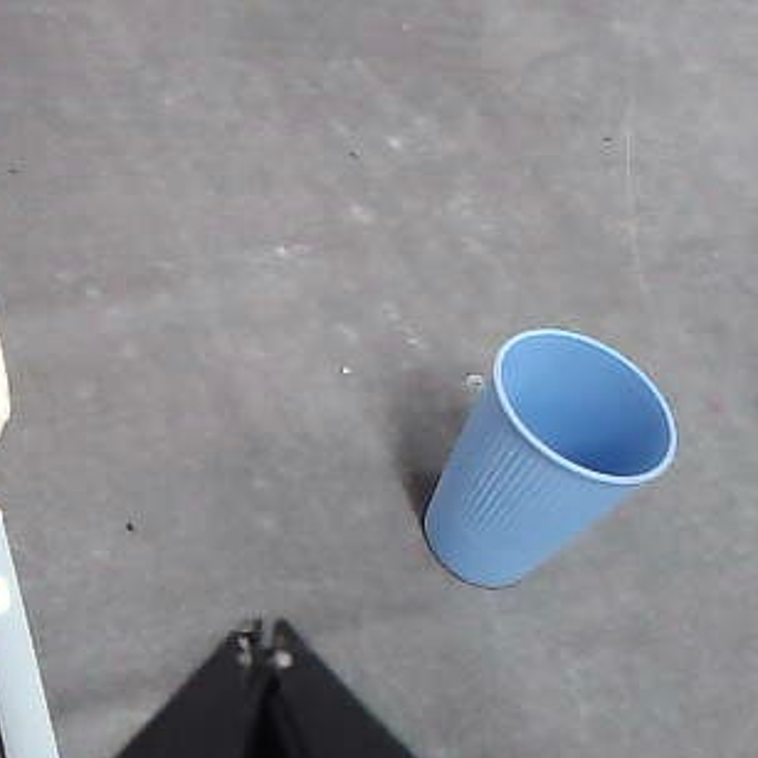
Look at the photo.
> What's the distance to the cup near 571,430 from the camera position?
51 cm.
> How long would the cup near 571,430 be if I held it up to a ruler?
12 cm.
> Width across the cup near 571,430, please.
7 cm.
